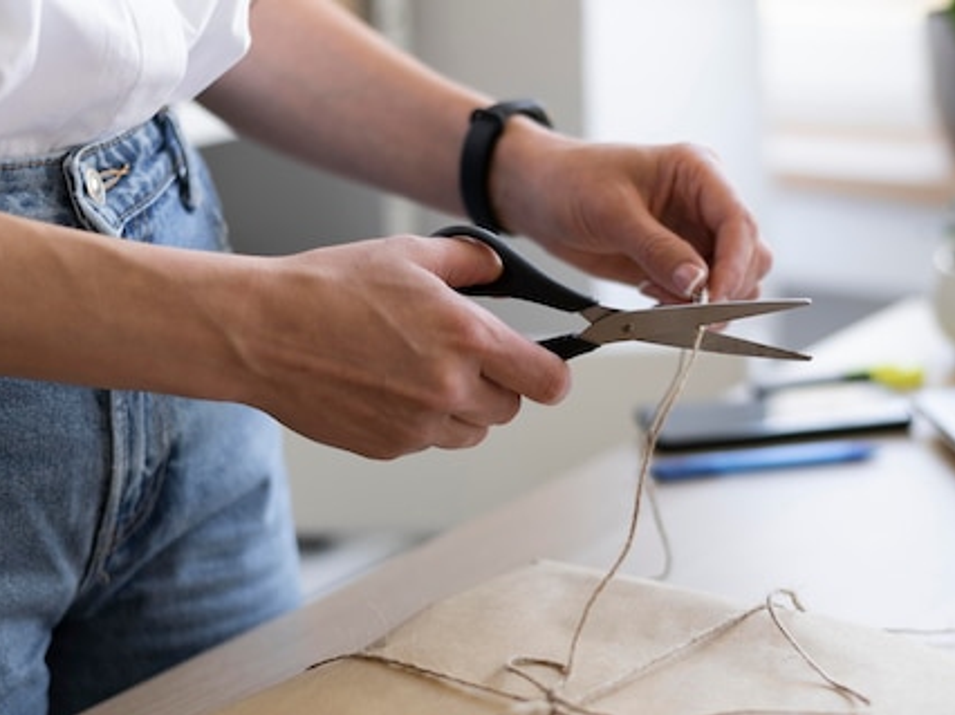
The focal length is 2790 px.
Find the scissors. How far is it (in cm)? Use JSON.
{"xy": [610, 319], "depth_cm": 116.6}
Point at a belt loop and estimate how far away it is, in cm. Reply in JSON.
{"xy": [180, 155], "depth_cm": 126.1}
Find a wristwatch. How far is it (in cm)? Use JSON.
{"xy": [485, 155], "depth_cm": 132.2}
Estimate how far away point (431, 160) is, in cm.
135.1
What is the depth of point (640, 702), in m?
1.041
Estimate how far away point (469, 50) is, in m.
2.010
